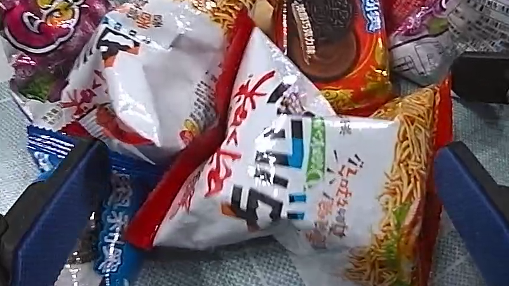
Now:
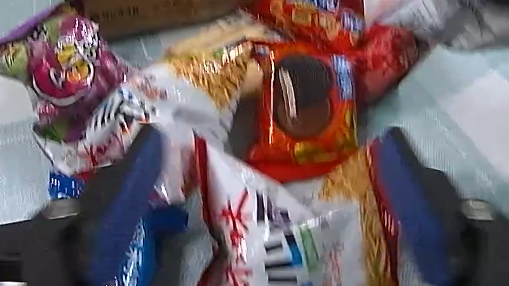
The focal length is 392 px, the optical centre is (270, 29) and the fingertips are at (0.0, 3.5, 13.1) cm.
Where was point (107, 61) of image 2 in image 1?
[96, 3]
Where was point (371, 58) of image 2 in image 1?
out of view
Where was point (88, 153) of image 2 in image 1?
[72, 101]
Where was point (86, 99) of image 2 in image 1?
[70, 45]
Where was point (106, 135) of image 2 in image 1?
[89, 74]
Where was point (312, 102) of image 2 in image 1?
[334, 36]
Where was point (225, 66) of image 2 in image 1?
out of view
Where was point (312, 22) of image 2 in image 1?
out of view
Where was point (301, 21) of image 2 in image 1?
out of view
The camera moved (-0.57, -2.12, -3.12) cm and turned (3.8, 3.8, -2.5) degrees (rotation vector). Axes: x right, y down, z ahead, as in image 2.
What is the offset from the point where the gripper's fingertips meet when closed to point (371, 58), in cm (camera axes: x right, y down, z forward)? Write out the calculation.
In image 1: out of view, so can't triangulate
Depth: about 20.7 cm
Right of the camera: about 5.5 cm
Down from the camera: about 1.6 cm
Offset = (right, down, depth) - fingertips = (5.5, 1.6, 20.7) - (0.0, 3.5, 13.1) = (5.5, -1.9, 7.6) cm
Between the fingers? no
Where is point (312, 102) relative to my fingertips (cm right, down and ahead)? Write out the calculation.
In image 1: (334, 36)
Lens distortion: small
With the camera's turn undone = (334, 36) rotated by (-3.8, -3.8, 2.5) degrees = (307, 64)
Shift in y = 64 - 102 = -38 px
Pixels from centre = 64 - 29 = 35 px
Depth = (focal length * move down - pixels from centre * move ahead) / shift = (392 * (-2.12) - 35 * (-3.12)) / (-38) = (-831.04 - (-109.2)) / (-38) = -721.84 / (-38) = 19.0 cm
Right of the camera = (x - centre x) * depth / focal length = (312 - 270) * 19.0 / 392 = 2.0 cm
Down from the camera = (y - centre y) * depth / focal length = (102 - 29) * 19.0 / 392 = 3.5 cm
Offset = (right, down, depth) - fingertips = (2.0, 3.5, 19.0) - (0.0, 3.5, 13.1) = (2.0, 0.0, 5.9) cm
Between the fingers? no
